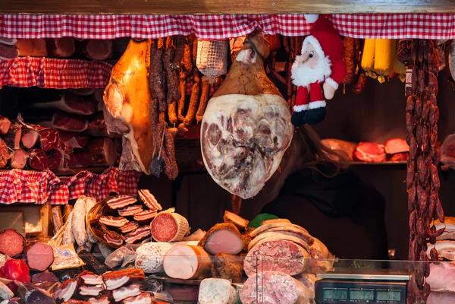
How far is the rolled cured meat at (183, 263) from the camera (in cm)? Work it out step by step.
Opposite edges: (162, 261), (210, 261)
Physical size ~ 33.5 cm
Apparent size = 210 - 162 = 48 px
Focal length ~ 720 px
Depth = focal length * physical size / apparent size = 720 * 33.5 / 48 = 502.5 cm
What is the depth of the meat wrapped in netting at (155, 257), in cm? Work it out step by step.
Opposite edges: (136, 248), (170, 248)
Physical size ~ 23.1 cm
Apparent size = 170 - 136 = 34 px
Depth = focal length * physical size / apparent size = 720 * 23.1 / 34 = 489.2 cm
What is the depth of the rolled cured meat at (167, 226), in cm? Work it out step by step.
Opposite edges: (150, 227), (189, 227)
Physical size ~ 34.7 cm
Apparent size = 189 - 150 = 39 px
Depth = focal length * physical size / apparent size = 720 * 34.7 / 39 = 640.6 cm
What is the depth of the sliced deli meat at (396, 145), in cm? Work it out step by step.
Opposite edges: (384, 148), (408, 145)
Physical size ~ 28.8 cm
Apparent size = sqrt((408 - 384)**2 + (148 - 145)**2) = 24 px
Depth = focal length * physical size / apparent size = 720 * 28.8 / 24 = 864.0 cm
